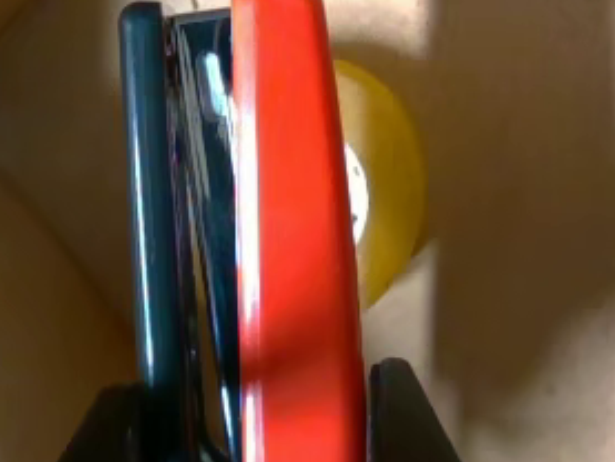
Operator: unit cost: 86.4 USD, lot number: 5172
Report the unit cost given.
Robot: The unit cost is 86.4 USD.
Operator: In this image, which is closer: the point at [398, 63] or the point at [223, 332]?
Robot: The point at [223, 332]
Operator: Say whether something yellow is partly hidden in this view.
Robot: Yes, a round yellow object is partly hidden.
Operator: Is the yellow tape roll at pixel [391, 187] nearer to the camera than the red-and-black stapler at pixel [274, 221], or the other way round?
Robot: The red-and-black stapler
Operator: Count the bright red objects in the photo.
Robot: There is one bright red object.
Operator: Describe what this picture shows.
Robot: A glossy red-and-black object resembling a stapler is held up close between dark gripper fingers, with a round yellow item with a white center behind it on a tan surface.
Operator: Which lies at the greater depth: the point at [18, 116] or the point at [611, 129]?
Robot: The point at [18, 116]
